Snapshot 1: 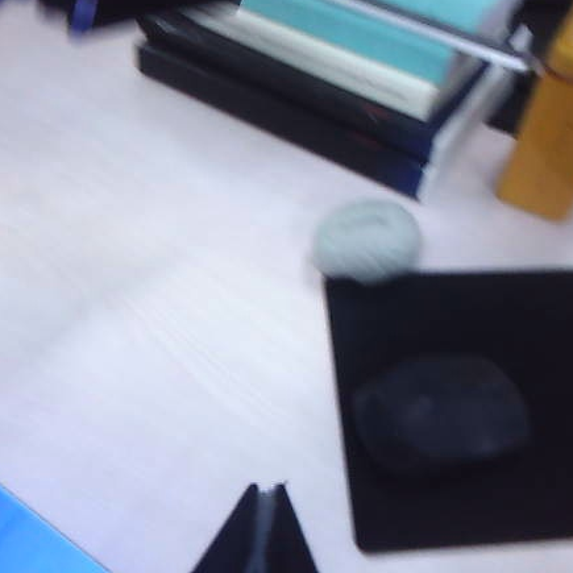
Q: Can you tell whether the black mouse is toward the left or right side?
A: right
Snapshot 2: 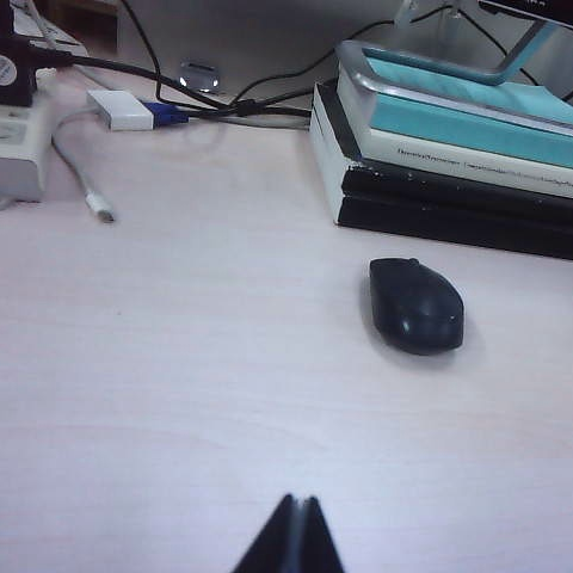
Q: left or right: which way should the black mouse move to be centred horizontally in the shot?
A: left
